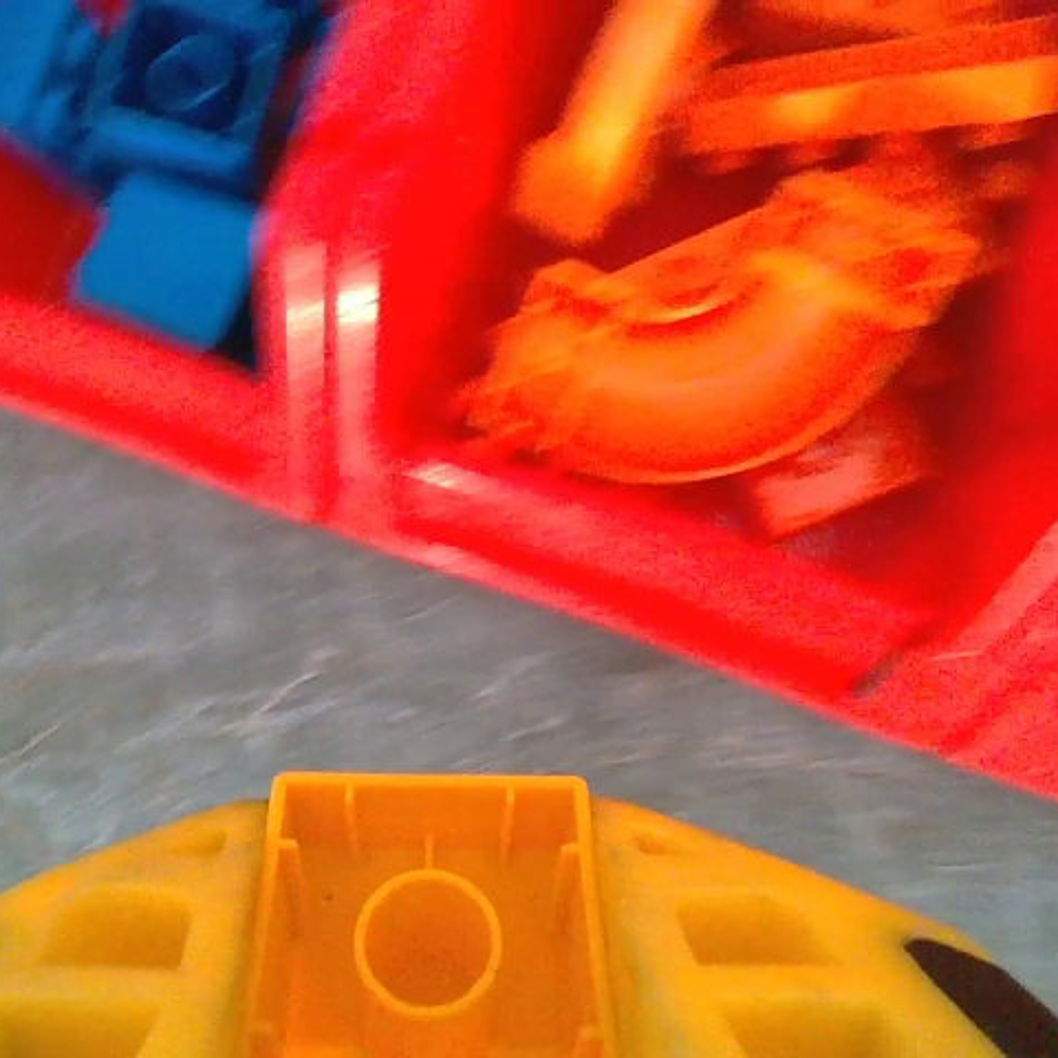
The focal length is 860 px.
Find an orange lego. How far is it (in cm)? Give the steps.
Position in the image: (583, 175)
Endpoints: (577, 84), (656, 132)
Size in pixels = √((656 − 577)² + (132 − 84)²) = 92 px
True size ≈ 1.8 cm
Depth = focal length × true size / size in pixels = 860 × 1.8 / 92 = 16.8 cm
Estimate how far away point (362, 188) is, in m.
0.13
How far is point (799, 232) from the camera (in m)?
0.15
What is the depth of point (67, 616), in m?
0.22
